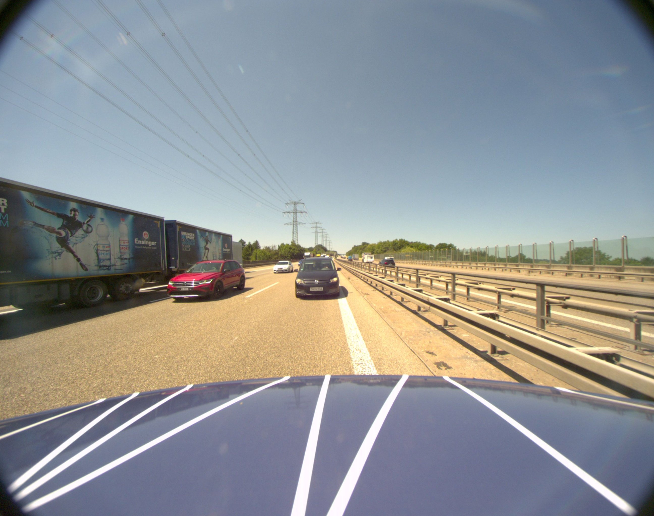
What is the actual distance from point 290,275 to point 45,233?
56.7 feet

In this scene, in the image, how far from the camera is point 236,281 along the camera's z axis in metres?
11.4

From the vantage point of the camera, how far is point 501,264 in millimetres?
31644

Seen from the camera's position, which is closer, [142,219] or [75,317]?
[75,317]

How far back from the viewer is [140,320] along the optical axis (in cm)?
682

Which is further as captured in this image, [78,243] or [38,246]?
[78,243]

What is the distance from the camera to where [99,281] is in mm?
9320

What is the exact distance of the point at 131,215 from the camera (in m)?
10.0

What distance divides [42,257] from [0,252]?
2.93ft

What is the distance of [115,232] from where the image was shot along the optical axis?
367 inches

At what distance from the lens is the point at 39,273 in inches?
268

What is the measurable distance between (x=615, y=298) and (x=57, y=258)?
2143 centimetres

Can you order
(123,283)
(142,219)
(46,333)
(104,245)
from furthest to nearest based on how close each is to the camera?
(142,219), (123,283), (104,245), (46,333)

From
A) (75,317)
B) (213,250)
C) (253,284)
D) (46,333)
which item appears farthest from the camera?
(213,250)

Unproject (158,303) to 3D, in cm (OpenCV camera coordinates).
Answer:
(-711, 178, 961)

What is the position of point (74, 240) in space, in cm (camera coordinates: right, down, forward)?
(-860, -66, 778)

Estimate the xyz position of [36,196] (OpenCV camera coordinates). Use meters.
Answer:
(-8.63, -1.90, 6.79)

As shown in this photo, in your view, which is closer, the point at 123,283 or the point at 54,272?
the point at 54,272

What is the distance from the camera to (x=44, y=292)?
22.7 ft

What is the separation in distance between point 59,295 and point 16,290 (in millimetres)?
990

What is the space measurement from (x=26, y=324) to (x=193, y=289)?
4.28 metres

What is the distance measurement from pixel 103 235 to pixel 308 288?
26.8 ft

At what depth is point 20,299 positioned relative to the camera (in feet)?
21.1
